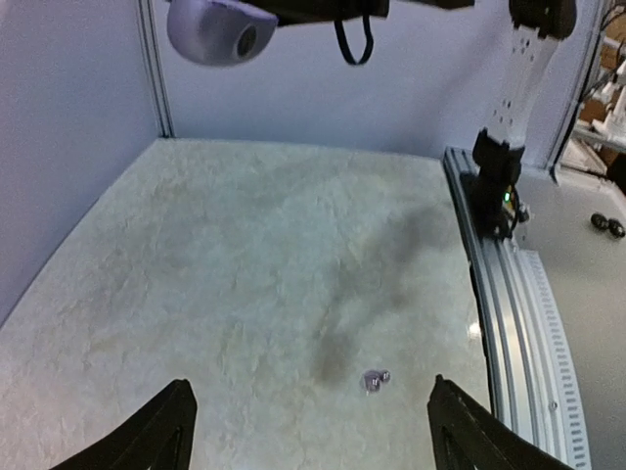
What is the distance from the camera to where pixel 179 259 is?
1.582 feet

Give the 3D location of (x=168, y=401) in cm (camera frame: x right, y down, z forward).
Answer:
(-3.8, 4.6, 7.7)

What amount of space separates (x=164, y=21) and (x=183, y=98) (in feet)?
0.696

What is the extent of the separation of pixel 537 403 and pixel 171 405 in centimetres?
42.3

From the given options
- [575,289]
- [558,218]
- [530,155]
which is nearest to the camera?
[575,289]

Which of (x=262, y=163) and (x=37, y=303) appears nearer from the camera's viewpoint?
(x=37, y=303)

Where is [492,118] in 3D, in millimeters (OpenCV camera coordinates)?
(297, -182, 468)

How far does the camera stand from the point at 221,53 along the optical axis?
0.122 metres

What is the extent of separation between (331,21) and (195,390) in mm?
374

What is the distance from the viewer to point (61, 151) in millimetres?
488

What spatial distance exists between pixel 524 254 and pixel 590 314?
159 mm

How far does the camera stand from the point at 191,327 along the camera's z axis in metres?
0.396

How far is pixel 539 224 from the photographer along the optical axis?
21.61 inches

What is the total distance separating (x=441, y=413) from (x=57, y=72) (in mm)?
692

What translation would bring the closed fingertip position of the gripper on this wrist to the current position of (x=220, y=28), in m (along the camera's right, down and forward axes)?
(-0.036, -0.132, 0.019)

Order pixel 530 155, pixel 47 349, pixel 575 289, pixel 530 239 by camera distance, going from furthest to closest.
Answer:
pixel 530 155 > pixel 530 239 > pixel 575 289 > pixel 47 349

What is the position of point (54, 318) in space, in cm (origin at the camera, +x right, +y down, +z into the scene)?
(-38.3, 13.2, 38.5)

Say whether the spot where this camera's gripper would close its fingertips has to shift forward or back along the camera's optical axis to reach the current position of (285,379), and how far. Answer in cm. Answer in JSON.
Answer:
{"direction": "forward", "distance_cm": 25.8}

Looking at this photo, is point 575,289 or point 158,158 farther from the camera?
point 158,158

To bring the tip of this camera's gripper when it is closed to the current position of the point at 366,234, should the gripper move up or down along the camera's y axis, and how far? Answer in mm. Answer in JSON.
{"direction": "up", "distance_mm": 46}

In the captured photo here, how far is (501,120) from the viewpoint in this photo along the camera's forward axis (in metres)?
0.455

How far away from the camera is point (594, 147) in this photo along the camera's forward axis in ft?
2.932

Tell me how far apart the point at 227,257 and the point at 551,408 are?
1.628ft

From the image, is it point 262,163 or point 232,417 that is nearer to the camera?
point 232,417

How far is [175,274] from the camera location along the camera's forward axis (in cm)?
45.9

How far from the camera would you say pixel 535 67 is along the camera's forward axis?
0.368m

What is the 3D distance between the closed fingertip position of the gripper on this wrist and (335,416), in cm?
27.0
